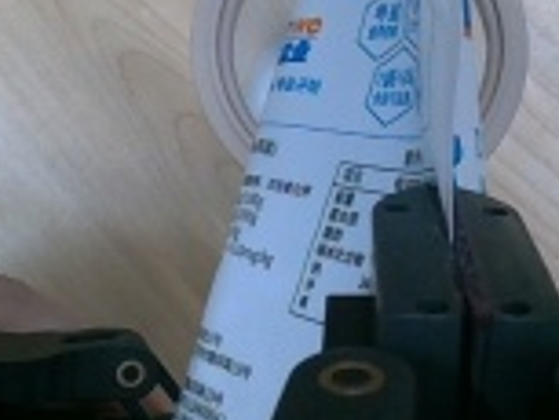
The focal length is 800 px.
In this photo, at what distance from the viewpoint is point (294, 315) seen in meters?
0.14

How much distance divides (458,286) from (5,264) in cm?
22.9

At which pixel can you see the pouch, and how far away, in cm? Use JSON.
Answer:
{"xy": [330, 155], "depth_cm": 14.1}

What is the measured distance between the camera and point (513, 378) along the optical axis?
79 mm

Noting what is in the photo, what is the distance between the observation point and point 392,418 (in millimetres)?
67

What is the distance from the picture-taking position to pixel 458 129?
11.6cm

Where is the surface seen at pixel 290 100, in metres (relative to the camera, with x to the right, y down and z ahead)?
(0.002, -0.021, 0.151)

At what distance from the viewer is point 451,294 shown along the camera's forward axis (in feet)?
0.28

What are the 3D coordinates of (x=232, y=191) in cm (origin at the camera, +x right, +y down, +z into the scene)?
(-1.6, -0.6, 28.1)

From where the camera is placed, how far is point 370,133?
0.14m

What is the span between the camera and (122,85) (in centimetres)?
28.5

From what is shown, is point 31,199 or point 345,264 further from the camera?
point 31,199

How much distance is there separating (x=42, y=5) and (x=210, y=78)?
127 millimetres

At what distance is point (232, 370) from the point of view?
142mm

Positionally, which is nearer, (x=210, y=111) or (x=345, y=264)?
(x=345, y=264)

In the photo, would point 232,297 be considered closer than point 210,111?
Yes

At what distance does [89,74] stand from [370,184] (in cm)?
17.7

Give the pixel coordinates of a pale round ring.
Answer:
(228, 9)

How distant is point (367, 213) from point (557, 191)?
0.16 meters
